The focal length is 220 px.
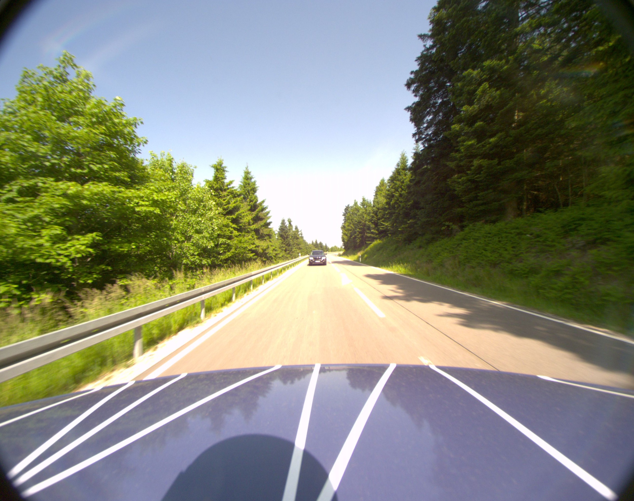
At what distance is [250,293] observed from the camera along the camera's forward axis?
30.1 ft

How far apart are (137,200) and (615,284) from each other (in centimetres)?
1416

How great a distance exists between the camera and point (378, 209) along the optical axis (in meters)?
42.6

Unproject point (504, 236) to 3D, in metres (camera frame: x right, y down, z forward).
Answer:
(9.01, -0.80, 10.76)

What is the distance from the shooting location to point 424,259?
1652 cm

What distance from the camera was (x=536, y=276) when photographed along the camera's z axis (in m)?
8.01

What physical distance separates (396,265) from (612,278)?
15.2 metres

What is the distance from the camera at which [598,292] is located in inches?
235

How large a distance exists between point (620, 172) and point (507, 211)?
600 centimetres

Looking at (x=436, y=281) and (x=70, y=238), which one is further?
(x=436, y=281)

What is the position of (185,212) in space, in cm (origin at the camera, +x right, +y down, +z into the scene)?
(-1051, -317, 1762)

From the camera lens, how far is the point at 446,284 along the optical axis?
10.2m

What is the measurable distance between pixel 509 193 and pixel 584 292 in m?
9.09

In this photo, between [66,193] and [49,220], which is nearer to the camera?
[66,193]

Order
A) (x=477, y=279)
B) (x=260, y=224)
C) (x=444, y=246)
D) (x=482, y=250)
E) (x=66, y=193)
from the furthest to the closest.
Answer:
(x=260, y=224)
(x=444, y=246)
(x=482, y=250)
(x=477, y=279)
(x=66, y=193)

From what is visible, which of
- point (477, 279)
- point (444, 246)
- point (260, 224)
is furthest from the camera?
point (260, 224)

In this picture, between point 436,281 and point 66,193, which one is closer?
point 66,193

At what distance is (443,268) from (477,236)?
259cm

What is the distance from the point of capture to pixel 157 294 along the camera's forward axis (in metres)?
5.96

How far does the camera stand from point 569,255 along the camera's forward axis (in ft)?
25.3

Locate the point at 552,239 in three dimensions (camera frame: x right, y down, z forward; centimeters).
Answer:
(865, -48, 822)

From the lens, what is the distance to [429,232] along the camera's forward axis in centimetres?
2316

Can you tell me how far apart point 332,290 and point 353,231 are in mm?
45707
